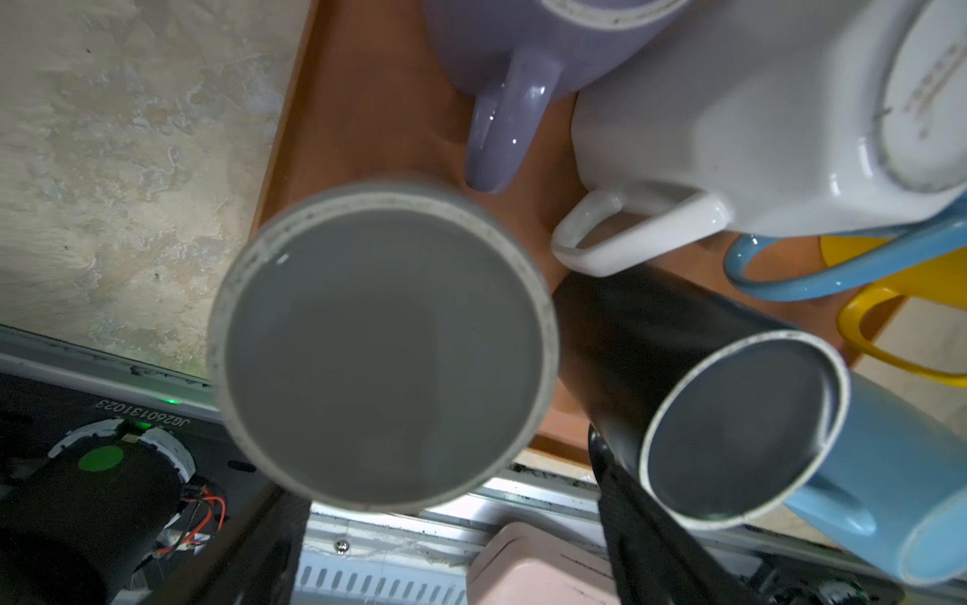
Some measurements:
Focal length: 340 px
Question: Filling the blank in 'the white mug at (783,122) is to the ___ of the handle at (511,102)', which word makes it false, right or left?
Answer: Left

Question: Moving a pointer leftward across the image, is the white mug at (783,122) reached after the lilac mug at (519,51)?
Answer: No

